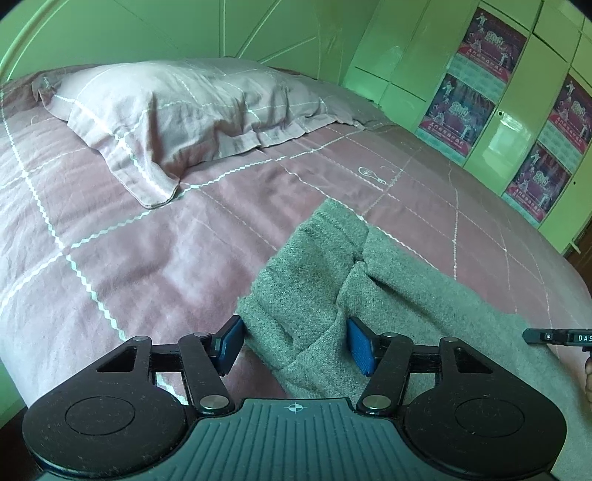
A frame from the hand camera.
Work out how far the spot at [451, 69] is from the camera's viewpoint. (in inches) 48.6 in.
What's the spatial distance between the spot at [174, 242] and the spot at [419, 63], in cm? 186.9 cm.
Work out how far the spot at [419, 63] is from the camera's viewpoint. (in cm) 131.6 cm.
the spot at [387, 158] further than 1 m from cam No.
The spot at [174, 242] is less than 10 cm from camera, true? No.
